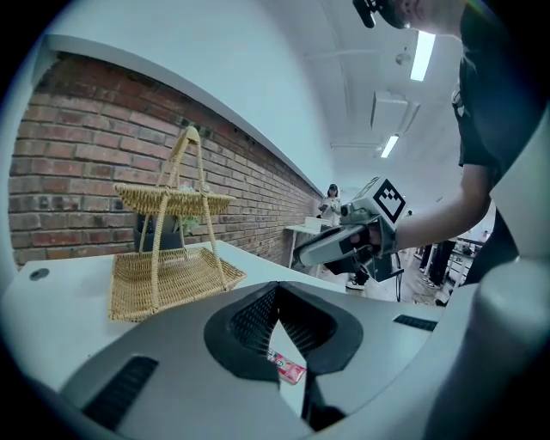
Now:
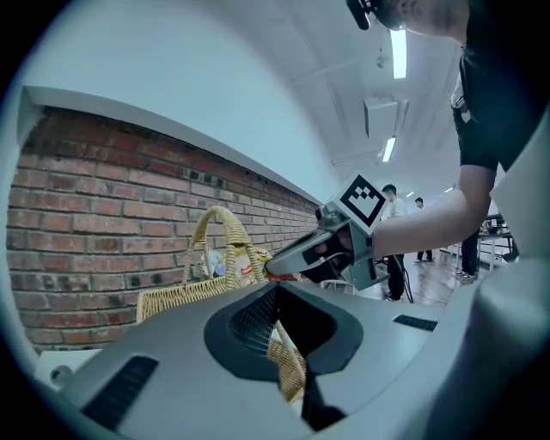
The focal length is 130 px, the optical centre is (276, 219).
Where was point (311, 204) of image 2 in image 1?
[297, 177]
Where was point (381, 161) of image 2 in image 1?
[380, 156]
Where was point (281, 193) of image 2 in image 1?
[266, 157]
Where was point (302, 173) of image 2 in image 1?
[292, 143]
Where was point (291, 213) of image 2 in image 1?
[274, 179]
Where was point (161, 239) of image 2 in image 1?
[147, 172]
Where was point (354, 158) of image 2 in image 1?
[353, 146]
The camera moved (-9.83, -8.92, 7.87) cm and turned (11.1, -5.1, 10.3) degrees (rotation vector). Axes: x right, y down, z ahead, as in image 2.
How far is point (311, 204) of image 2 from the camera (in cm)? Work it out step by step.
In image 1: (297, 177)
Lens distortion: small
Corrected for the turn = (297, 177) rotated by (-11.1, 5.1, -10.3) degrees = (302, 199)
Parallax in x = 302 − 311 = -9 px, too small to triangulate
Estimated depth ≈ 169.2 cm
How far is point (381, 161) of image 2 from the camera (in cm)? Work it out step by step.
In image 1: (380, 156)
Lens distortion: too large to triangulate
Estimated depth ≈ 289.9 cm
